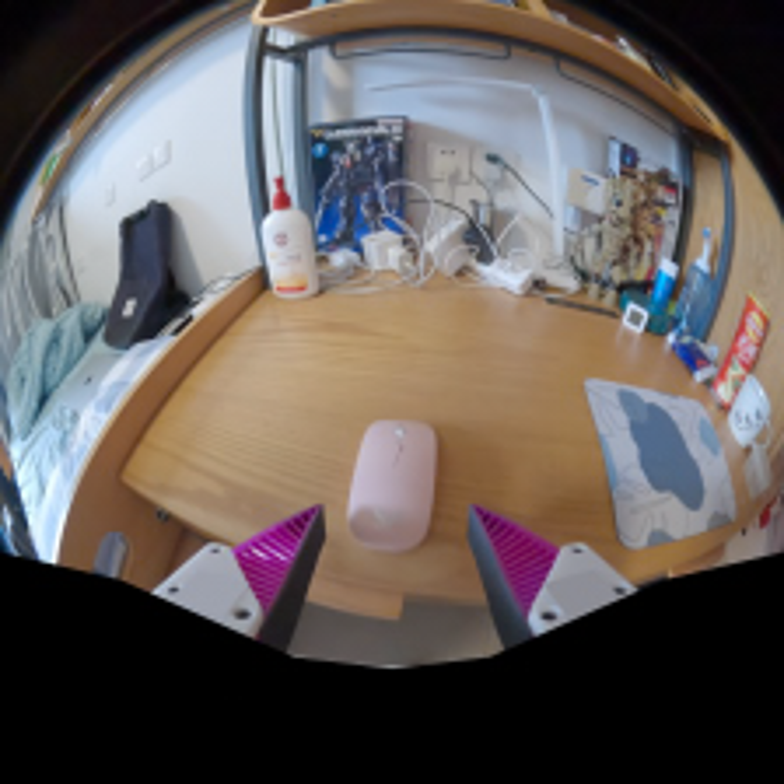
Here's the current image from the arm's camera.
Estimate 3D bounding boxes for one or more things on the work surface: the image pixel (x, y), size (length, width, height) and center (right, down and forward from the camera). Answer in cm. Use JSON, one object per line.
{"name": "pink computer mouse", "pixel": [393, 484], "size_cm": [10.7, 5.8, 2.4], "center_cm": [0.3, 6.8, 22.4]}

